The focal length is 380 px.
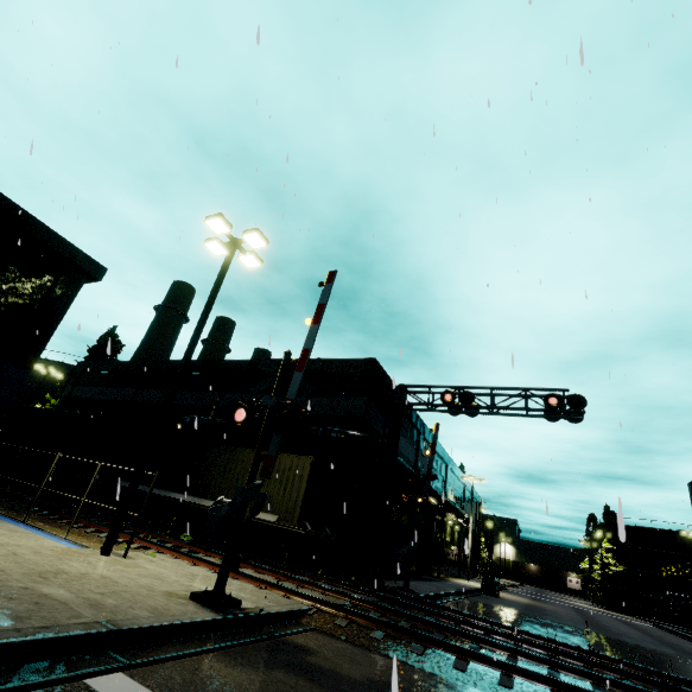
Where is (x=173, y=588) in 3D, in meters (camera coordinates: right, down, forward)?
(-3.38, 4.75, 7.35)

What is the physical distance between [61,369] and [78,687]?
46733mm

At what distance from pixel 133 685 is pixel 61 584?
2.91 m

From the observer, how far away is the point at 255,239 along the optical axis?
41.5ft

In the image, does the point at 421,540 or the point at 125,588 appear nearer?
the point at 125,588

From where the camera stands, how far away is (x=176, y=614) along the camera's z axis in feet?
18.6

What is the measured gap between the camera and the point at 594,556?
264 feet

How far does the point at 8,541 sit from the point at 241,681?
24.2 ft

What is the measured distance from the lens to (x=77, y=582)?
6.20 m

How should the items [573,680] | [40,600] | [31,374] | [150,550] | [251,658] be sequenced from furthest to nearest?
[31,374] > [150,550] > [573,680] > [251,658] > [40,600]

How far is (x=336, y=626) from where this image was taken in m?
7.98

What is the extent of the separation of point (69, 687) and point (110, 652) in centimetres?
86

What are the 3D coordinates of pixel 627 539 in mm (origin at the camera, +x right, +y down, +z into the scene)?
(43927, 30352, 60693)

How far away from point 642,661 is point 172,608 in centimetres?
1777

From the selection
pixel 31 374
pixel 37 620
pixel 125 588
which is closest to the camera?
pixel 37 620

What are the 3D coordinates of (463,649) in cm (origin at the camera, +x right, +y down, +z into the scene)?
(225, 586, 738)

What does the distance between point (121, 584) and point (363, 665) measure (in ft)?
14.7

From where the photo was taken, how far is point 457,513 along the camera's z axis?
3653 centimetres

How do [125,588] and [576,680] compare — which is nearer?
[125,588]

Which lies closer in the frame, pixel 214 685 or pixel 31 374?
pixel 214 685

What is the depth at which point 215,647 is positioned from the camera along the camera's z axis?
5.44m

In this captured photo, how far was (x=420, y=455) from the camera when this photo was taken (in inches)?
1182

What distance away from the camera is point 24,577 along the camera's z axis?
5766 millimetres
